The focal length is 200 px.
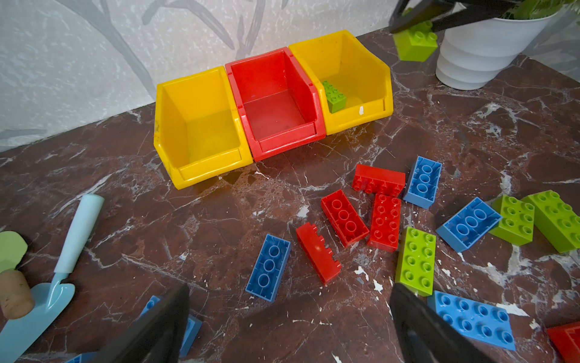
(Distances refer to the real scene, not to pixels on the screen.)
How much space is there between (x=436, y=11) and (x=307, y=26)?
39.1 cm

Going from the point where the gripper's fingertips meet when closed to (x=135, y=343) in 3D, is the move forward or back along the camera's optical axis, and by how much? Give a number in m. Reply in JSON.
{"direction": "back", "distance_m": 0.031}

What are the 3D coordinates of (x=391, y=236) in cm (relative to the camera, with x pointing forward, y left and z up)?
(24.1, -12.2, -6.3)

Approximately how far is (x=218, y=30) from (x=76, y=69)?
0.285 meters

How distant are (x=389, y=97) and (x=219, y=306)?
1.214ft

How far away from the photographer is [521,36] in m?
0.299

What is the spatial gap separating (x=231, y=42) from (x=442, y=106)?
45.3 cm

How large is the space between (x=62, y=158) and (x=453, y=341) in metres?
0.596

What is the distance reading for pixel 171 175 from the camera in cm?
29.2

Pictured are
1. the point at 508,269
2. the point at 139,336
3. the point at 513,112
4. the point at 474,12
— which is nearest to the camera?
the point at 139,336

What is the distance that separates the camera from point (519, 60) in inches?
16.51

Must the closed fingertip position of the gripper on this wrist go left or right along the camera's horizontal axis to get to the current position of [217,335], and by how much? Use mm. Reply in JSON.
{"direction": "left", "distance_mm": 79}

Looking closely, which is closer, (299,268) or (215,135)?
(299,268)

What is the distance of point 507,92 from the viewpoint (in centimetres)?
37.6

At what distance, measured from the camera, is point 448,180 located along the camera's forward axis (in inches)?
11.68

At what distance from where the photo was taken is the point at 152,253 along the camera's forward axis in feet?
0.922

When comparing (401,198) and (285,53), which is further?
(285,53)

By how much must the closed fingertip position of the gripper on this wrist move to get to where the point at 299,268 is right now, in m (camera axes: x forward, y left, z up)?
(0.159, -0.014, -0.053)

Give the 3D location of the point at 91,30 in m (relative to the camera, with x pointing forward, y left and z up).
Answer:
(0.368, 0.357, 0.255)

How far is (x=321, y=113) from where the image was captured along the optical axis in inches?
12.22

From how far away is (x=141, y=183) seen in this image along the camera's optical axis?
1.133 feet

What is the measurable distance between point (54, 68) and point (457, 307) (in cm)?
71.7

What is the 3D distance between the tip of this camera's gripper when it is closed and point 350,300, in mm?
172

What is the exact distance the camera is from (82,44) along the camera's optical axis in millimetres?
378

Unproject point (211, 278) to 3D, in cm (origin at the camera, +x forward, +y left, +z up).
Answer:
(25.7, 9.8, -11.6)

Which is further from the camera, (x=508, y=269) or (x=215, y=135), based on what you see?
(x=215, y=135)

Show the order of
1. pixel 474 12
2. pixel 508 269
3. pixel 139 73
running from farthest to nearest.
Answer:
pixel 139 73 > pixel 508 269 > pixel 474 12
